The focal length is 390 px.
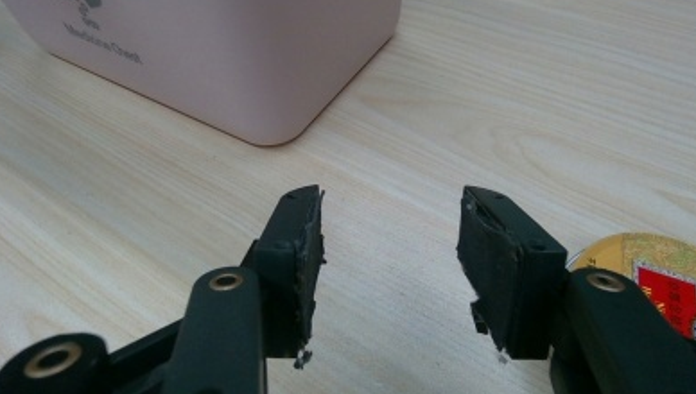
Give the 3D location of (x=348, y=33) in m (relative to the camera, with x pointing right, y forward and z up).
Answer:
(0.001, 0.205, 0.087)

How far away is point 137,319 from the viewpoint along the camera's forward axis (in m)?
0.148

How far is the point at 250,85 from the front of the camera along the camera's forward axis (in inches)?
6.66

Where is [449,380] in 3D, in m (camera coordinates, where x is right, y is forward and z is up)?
(0.035, 0.135, -0.064)

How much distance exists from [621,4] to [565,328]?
33.1 centimetres

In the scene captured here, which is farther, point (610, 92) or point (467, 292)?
point (610, 92)

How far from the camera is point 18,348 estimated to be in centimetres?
14.3

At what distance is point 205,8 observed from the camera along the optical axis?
0.143 m

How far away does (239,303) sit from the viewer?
6.3 centimetres

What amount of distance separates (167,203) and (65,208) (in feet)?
0.152

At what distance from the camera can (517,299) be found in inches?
2.90

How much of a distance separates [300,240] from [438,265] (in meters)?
0.099

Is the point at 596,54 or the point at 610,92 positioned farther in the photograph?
the point at 596,54

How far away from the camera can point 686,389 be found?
0.154ft

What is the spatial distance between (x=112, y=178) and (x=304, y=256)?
16.0cm

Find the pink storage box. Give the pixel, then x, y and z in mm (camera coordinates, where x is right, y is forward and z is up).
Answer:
[219,38], at (-50, 153, 62)

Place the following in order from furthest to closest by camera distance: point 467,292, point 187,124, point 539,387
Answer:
point 187,124, point 467,292, point 539,387

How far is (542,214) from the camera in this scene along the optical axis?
17.6 cm
